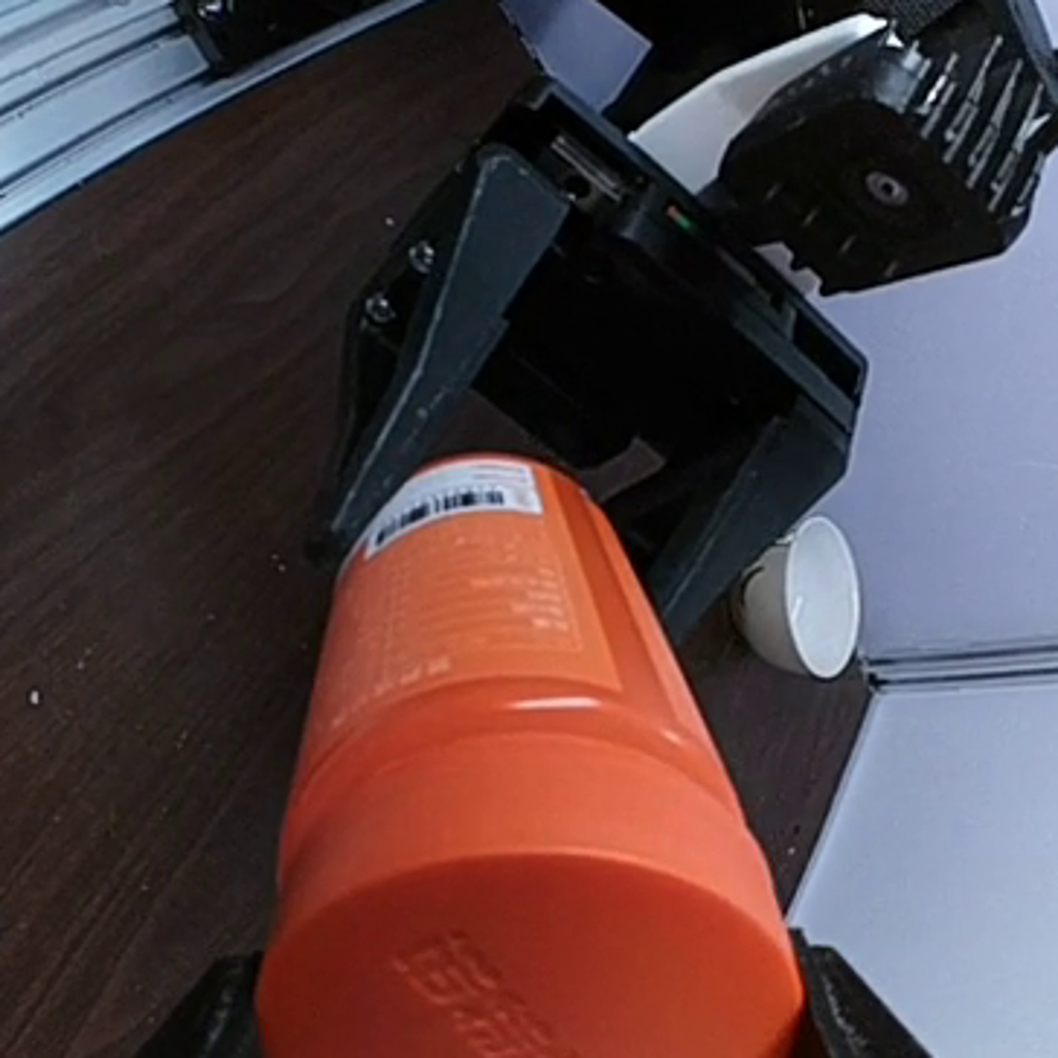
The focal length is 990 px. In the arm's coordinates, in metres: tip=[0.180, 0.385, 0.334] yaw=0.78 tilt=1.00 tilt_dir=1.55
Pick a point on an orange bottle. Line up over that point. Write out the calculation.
Orange bottle: at (533, 978)
Spot straight below the gripper: (526, 1002)
Error right in the picture ≈ -0.015 m
Error up in the picture ≈ 0.009 m
Picture right, in the arm's axes = (cos(yaw), sin(yaw)) = (cos(0.78), sin(0.78)) = (0.711, 0.703)
Picture up, in the arm's axes = (-sin(yaw), cos(yaw)) = (-0.703, 0.711)
Move = error right * picture right + error up * picture up = -0.015 * (0.711, 0.703) + 0.009 * (-0.703, 0.711) = (-0.017, -0.004) m
New position = tip + move = (0.180, 0.385) + (-0.017, -0.004) = (0.163, 0.381) m
Length of the move = sqrt((-0.017)^2 + (-0.004)^2) = 0.017 m
Already lined up (within 0.02 m)? 0.017 < 0.02, so yes
